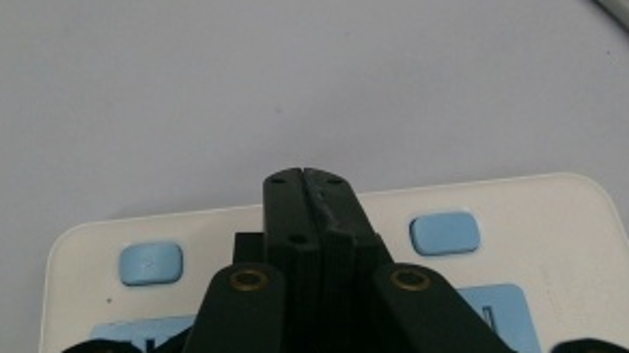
As the crow flies, the blue switch at (149, 263) to the white power strip at (565, 259) is 5 in.
